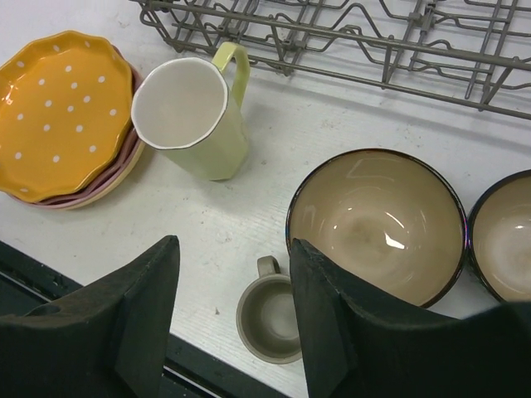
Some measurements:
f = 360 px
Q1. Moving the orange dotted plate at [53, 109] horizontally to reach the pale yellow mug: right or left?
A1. right

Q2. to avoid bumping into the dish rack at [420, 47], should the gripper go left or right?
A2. left

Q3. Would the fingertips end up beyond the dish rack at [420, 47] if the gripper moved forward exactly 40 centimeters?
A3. yes

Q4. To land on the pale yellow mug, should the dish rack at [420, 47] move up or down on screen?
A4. down

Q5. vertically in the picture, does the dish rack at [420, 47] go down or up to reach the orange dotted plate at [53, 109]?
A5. down

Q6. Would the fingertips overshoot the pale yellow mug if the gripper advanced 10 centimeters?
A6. no

